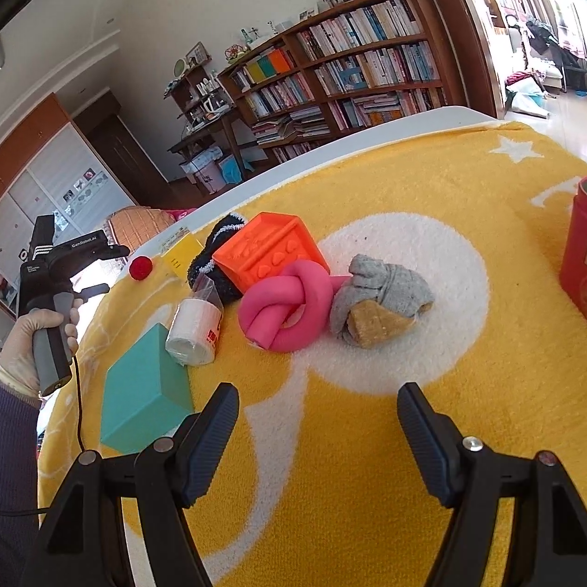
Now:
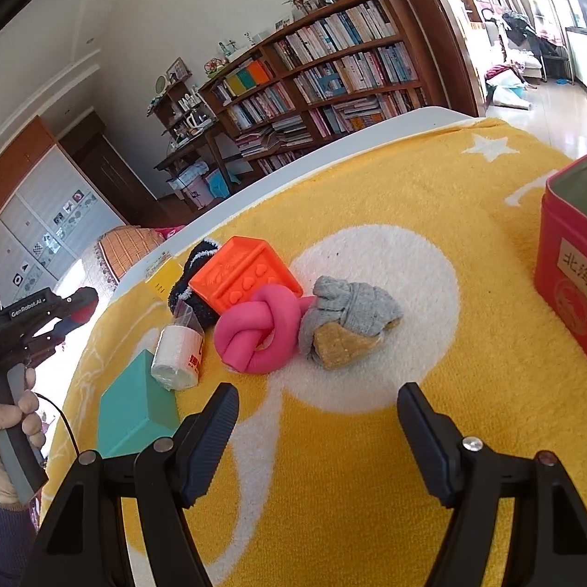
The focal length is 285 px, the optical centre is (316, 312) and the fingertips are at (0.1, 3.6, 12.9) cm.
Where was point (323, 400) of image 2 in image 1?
[351, 380]
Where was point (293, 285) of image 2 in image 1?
[323, 264]
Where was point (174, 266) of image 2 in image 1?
[192, 242]
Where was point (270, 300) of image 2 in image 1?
[302, 275]
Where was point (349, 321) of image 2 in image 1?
[387, 299]
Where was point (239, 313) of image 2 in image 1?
[269, 287]
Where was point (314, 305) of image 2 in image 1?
[349, 283]
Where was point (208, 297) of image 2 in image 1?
[236, 269]
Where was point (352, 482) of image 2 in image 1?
[381, 466]
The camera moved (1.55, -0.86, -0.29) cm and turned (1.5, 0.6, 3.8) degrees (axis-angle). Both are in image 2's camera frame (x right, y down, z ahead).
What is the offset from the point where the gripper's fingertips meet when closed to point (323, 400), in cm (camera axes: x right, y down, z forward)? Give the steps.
Same point in image 1: (351, 380)
Lens distortion: small
Corrected for the turn = (351, 380) rotated by (-1.5, -0.6, -3.8) degrees = (353, 385)
Parallax in x = 353 - 323 = 30 px
Pixels from centre = 353 - 316 = 37 px
Depth = (focal length * move right - pixels from centre * move ahead) / parallax = (285 * 1.55 - 37 * (-0.29)) / 30 = (441.75 - (-10.73)) / 30 = 452.48 / 30 = 15.1 cm
Right of the camera = (x - centre x) * depth / focal length = (323 - 316) * 15.1 / 285 = 0.4 cm
Down from the camera = (y - centre y) * depth / focal length = (400 - 312) * 15.1 / 285 = 4.7 cm
Offset = (right, down, depth) - fingertips = (0.4, 4.7, 15.1) - (0.1, 3.6, 12.9) = (0.3, 1.1, 2.2) cm
Would closing now pinch that exact spot? no
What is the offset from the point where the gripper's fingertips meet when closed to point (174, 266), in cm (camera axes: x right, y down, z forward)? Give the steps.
Same point in image 1: (192, 242)
Lens distortion: too large to triangulate
Depth ≈ 29.5 cm
Right of the camera ≈ -16.3 cm
Down from the camera ≈ -5.3 cm
Offset = (right, down, depth) - fingertips = (-16.3, -5.3, 29.5) - (0.1, 3.6, 12.9) = (-16.4, -8.9, 16.6) cm
Would closing now pinch that exact spot? no
